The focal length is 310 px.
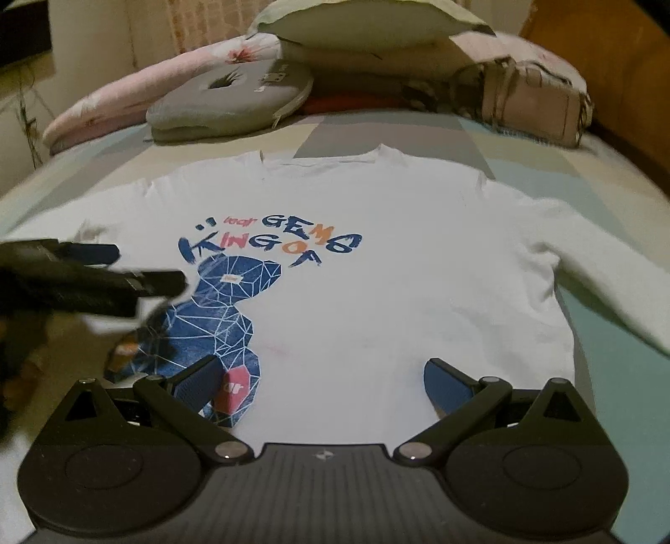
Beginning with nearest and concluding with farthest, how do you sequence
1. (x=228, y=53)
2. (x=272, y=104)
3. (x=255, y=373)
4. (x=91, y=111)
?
1. (x=255, y=373)
2. (x=272, y=104)
3. (x=228, y=53)
4. (x=91, y=111)

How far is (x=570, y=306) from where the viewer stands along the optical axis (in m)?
0.159

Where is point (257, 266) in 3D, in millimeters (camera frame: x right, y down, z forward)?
(-45, -13, 208)

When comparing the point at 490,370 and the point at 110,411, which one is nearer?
the point at 110,411

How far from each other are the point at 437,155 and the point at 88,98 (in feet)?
3.765

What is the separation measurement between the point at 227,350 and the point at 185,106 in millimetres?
487

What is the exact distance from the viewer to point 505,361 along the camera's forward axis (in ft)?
0.451

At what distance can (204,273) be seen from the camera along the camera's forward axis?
209 millimetres

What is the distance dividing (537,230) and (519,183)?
0.115 metres

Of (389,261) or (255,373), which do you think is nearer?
(255,373)

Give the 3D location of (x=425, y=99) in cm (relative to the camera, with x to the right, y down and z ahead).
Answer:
(19.5, -36.0, 50.0)

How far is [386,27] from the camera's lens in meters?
0.416

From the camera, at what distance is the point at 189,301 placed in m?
0.189

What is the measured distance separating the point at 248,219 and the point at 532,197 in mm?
288

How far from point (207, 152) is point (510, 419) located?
487 mm

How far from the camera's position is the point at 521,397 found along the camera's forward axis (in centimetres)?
7.8

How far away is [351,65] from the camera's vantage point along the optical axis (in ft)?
1.819

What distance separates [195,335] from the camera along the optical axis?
6.65 inches

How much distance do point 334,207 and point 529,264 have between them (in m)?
0.160

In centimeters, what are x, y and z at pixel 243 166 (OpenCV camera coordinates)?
(-9.6, -14.3, 34.2)

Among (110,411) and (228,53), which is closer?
(110,411)

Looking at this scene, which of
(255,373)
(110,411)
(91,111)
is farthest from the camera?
(91,111)

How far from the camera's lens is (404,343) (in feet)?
0.507
